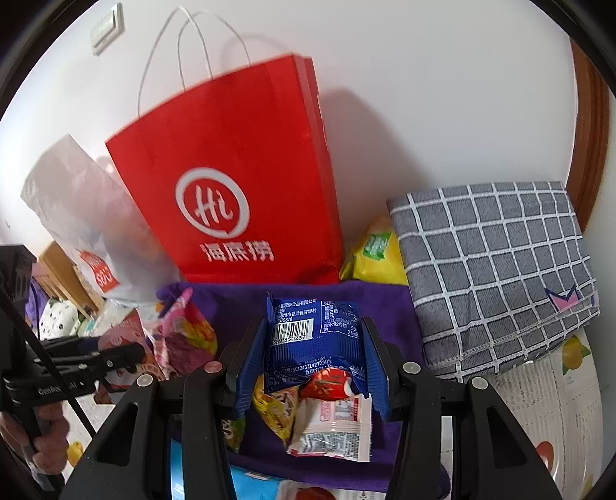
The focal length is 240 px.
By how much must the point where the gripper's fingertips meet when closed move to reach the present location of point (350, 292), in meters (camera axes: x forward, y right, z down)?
(0.136, 0.041, -0.002)

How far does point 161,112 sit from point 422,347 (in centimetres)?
32.7

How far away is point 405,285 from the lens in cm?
25.0

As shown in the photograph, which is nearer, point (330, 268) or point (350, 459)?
point (350, 459)

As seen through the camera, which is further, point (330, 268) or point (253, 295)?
point (253, 295)

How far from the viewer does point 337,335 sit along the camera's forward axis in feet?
0.32

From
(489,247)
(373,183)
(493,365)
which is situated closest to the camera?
(493,365)

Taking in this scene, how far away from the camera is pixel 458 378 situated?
0.17 metres

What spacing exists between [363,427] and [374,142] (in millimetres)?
322

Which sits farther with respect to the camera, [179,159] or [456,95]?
[456,95]

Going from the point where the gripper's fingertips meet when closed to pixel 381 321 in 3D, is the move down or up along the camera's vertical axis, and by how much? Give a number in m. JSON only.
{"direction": "down", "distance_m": 0.028}

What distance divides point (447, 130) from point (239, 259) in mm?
319

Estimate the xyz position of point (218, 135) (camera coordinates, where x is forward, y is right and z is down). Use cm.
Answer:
(16.5, -7.8, -10.5)

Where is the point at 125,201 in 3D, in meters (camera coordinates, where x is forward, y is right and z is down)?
(0.260, -0.277, -0.089)

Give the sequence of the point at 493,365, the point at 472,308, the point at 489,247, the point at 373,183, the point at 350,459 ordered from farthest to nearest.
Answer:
the point at 373,183
the point at 489,247
the point at 472,308
the point at 493,365
the point at 350,459

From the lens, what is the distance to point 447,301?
0.688ft

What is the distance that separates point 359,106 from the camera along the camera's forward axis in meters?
0.25

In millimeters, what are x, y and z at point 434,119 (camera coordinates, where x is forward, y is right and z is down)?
(239, 158, -186)

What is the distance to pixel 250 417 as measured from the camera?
19.8 centimetres

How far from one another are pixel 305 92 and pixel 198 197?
140mm

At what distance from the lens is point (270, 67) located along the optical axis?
12.7 cm

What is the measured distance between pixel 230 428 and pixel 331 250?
0.689 ft

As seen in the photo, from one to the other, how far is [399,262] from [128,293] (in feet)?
1.34

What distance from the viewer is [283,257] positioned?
10.10 inches

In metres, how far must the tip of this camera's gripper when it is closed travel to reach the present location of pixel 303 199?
0.12

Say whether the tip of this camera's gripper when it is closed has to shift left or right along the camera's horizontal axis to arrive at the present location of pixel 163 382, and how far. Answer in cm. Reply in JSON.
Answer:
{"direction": "left", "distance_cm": 5.5}

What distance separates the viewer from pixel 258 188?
0.20 meters
